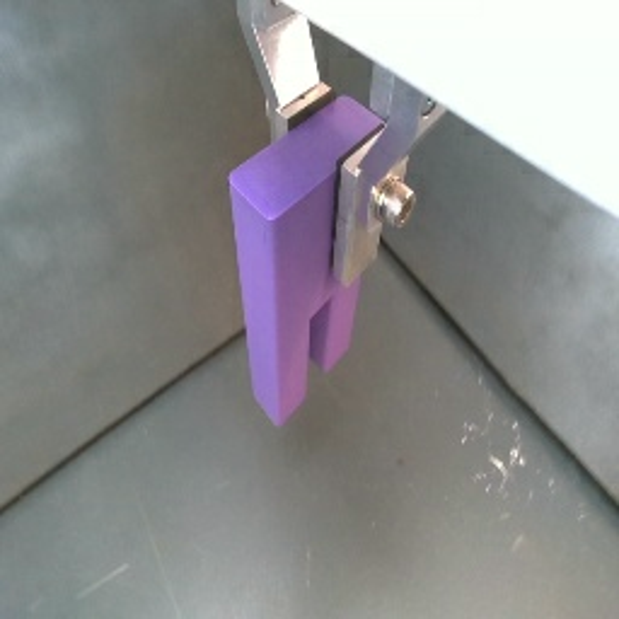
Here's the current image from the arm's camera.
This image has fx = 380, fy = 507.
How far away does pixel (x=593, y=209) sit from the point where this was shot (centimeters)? 25.8 centimeters
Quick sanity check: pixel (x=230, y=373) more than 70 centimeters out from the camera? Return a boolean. False
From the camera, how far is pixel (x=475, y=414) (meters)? 0.279 meters
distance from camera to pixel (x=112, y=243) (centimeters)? 25.5 centimeters
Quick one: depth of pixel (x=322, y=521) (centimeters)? 24.5 centimeters
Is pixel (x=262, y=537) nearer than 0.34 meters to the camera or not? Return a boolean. True
